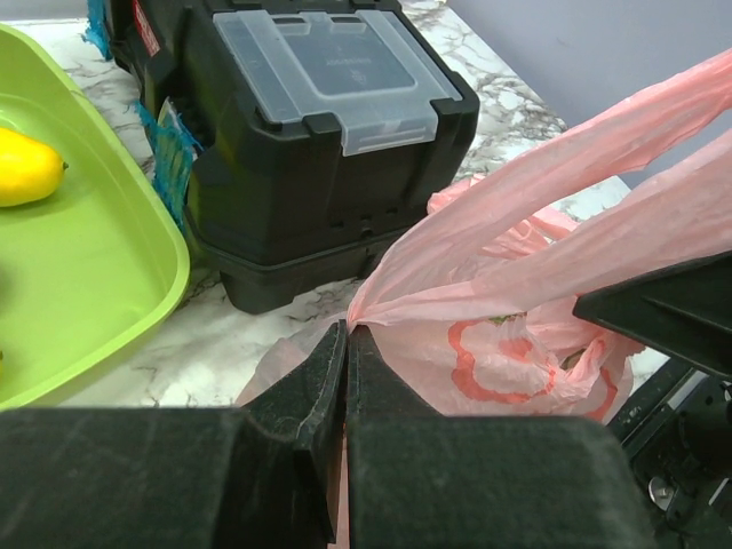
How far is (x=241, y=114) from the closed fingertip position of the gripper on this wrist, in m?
0.158

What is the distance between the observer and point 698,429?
44.9 cm

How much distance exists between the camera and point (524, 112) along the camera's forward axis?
715 millimetres

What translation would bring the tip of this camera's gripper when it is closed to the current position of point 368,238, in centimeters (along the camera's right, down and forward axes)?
(0.6, -5.1, 19.6)

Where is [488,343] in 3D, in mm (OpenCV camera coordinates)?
(45, 24, 169)

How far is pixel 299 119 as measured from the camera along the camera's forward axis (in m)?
0.251

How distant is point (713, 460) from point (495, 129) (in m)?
0.487

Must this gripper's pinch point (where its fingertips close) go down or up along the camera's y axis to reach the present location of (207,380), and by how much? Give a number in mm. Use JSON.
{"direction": "down", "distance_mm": 63}

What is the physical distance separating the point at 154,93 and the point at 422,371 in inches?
11.07

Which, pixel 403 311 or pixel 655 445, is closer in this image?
pixel 403 311

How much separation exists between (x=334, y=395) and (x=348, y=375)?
1.1 cm

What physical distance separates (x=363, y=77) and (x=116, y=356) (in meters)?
0.246

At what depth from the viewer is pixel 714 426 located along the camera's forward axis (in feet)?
1.436

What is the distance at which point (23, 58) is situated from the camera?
39.7cm

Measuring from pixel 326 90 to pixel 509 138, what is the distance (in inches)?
18.47

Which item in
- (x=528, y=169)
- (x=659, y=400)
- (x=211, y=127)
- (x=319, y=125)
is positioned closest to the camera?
(x=528, y=169)

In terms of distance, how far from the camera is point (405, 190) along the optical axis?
1.104 ft

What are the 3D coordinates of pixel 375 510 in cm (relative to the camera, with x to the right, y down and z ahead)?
(0.0, 1.6, 3.0)

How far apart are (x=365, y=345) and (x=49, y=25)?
2.054 feet

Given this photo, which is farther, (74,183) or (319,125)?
(74,183)

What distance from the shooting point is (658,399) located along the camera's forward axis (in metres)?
0.489

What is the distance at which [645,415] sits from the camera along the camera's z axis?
18.59 inches

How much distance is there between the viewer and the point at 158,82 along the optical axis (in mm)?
309

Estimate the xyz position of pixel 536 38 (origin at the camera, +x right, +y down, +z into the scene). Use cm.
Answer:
(28.4, -40.9, 75.0)

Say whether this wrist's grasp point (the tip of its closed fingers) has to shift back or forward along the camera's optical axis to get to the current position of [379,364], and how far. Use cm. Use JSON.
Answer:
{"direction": "back", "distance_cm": 4.2}

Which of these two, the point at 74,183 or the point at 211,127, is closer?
the point at 211,127

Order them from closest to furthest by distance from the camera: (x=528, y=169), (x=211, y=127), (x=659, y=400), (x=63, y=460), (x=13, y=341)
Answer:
1. (x=63, y=460)
2. (x=528, y=169)
3. (x=211, y=127)
4. (x=13, y=341)
5. (x=659, y=400)
